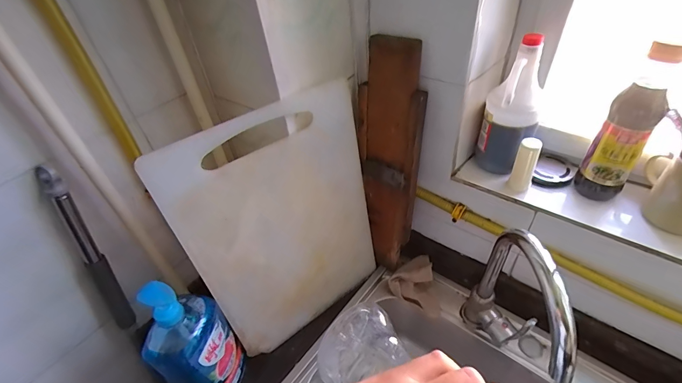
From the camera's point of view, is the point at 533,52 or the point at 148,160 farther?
the point at 533,52

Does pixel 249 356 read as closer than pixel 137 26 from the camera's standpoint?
No

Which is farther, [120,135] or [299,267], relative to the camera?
[299,267]

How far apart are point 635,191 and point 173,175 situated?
678mm

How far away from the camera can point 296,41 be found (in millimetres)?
469

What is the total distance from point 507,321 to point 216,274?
49.5cm

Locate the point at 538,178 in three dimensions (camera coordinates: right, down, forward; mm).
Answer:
(329, -21, 581)

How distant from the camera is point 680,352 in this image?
2.290ft

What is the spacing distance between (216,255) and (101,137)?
0.24 meters

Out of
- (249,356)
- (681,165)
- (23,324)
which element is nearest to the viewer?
(681,165)

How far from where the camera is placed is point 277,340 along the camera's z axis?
0.68m

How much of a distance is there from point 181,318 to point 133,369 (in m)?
0.31

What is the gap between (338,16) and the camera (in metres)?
0.52

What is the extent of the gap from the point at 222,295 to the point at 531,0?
2.119ft

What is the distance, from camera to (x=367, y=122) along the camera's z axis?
0.63 meters

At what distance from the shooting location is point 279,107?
0.49 metres

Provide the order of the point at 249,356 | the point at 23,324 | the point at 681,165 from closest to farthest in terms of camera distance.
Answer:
the point at 681,165, the point at 23,324, the point at 249,356

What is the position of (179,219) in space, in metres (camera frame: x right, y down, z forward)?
(-0.220, 0.039, 0.477)

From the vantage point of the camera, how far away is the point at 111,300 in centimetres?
60.1

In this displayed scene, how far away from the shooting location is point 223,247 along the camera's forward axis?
0.53m

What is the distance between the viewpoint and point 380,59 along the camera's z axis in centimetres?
55.3

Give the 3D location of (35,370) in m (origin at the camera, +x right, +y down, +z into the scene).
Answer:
(-0.485, 0.285, 0.553)

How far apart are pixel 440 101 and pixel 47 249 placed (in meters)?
0.65
